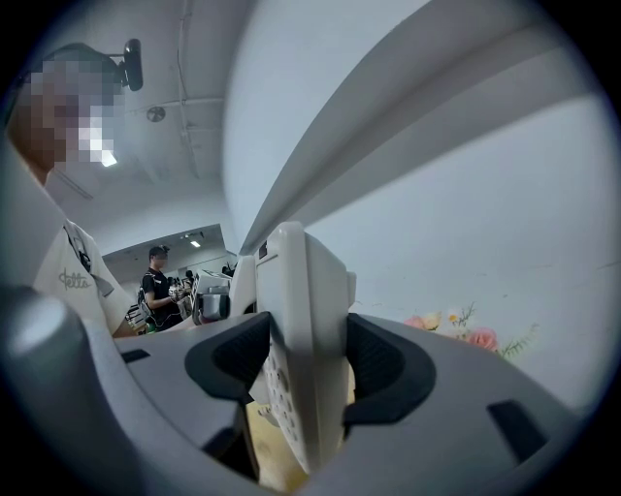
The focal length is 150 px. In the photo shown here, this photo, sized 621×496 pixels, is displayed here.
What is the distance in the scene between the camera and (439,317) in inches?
6.75

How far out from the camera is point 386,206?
1.142 ft

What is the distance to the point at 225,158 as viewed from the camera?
4.866 feet

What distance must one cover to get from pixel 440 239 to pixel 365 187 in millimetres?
234

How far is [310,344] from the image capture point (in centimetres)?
7.1

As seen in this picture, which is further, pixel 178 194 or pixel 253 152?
pixel 178 194

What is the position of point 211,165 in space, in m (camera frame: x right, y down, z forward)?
(-1.774, -1.439, 2.129)

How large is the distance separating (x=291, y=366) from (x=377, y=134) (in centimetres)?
45.8

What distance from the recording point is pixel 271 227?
3.578 feet

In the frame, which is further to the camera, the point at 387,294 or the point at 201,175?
the point at 201,175

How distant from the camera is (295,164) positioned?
0.40 meters

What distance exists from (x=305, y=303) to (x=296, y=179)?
516 mm

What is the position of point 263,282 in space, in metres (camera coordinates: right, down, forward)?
(-0.035, 0.027, 0.103)

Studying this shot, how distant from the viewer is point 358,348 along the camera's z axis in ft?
0.24

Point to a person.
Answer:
[160, 291]

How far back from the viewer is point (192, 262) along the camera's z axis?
4.79 metres

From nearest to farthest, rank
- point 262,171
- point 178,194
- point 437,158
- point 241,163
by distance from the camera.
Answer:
point 437,158, point 262,171, point 241,163, point 178,194

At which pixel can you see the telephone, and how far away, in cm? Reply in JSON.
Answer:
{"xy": [297, 350], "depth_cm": 6.9}

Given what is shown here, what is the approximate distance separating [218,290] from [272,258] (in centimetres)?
20.3
